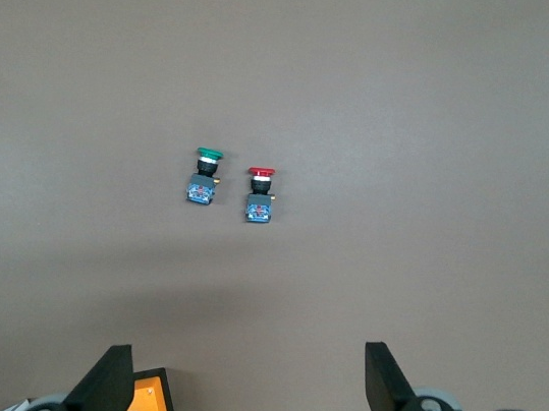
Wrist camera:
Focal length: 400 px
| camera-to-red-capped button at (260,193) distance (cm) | 56.9 |
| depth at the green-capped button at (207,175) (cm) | 56.9 |
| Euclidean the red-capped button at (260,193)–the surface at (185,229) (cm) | 12.6 |
